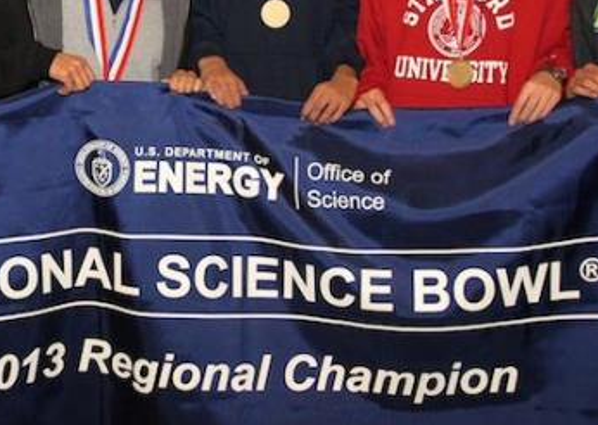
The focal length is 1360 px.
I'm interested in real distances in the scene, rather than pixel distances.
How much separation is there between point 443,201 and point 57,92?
38.1 inches

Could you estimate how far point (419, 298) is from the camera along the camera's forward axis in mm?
3351

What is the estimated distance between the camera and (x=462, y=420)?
11.1ft

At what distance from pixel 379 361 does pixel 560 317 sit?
0.45 m

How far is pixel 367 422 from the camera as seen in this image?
339cm

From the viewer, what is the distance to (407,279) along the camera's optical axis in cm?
335

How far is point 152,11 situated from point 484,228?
0.99 m

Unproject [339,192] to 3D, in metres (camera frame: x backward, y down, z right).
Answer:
(-3.32, -0.05, 0.10)

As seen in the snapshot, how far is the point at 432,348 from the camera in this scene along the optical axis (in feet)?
11.1

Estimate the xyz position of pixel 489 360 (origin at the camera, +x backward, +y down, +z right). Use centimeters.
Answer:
(-338, 36, 46)

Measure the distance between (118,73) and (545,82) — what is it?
41.1 inches

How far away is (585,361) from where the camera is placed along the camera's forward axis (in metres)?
3.40

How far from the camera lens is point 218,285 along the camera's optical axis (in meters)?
3.30

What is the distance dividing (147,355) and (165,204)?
0.37 metres

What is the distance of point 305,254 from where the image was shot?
3326 millimetres

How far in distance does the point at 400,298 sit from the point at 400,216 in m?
0.20

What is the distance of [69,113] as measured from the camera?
3.23 meters

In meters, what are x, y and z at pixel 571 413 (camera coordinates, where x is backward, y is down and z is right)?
(-3.41, 0.49, 0.66)
